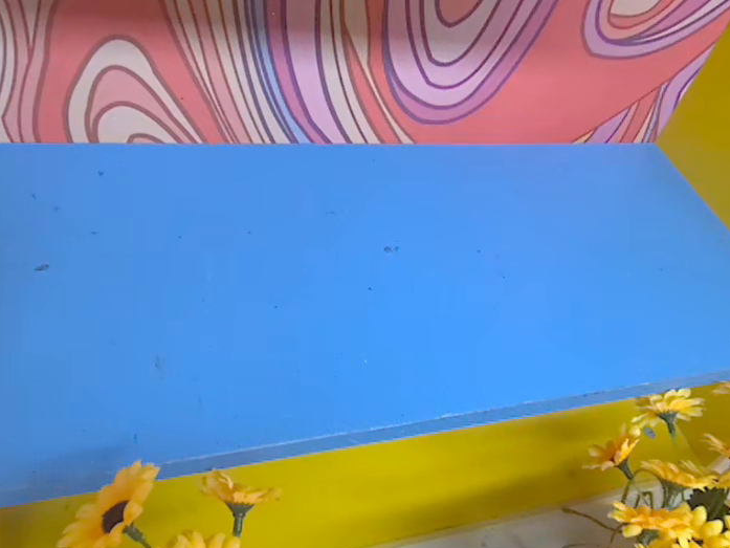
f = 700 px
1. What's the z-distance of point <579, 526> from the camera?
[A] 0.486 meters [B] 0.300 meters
A
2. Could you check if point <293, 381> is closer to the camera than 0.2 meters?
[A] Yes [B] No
B
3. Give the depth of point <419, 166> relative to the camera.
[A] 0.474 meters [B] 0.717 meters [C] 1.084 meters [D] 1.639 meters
A
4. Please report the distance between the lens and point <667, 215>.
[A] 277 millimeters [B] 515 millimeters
B
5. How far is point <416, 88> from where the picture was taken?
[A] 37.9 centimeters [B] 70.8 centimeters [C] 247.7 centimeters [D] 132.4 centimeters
B
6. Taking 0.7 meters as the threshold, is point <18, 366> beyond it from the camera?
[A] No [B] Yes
A
